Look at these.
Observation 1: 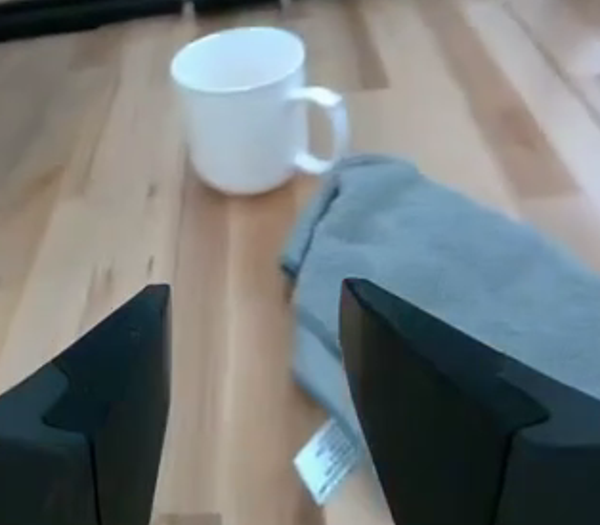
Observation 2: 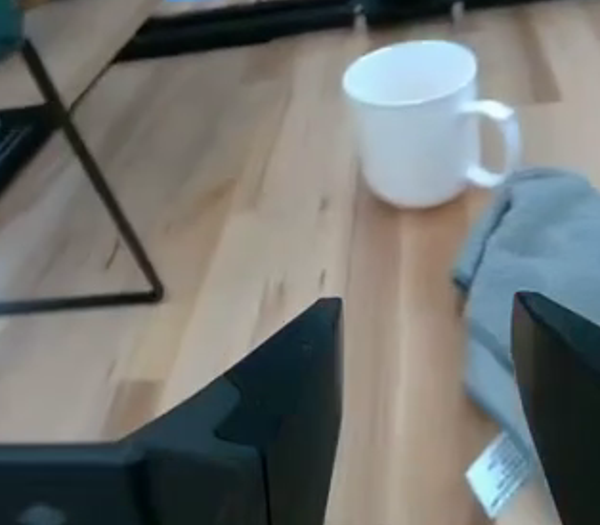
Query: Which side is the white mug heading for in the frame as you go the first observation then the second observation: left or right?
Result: right
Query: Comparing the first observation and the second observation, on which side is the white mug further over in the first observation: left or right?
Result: left
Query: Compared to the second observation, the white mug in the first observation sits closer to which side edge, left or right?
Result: left
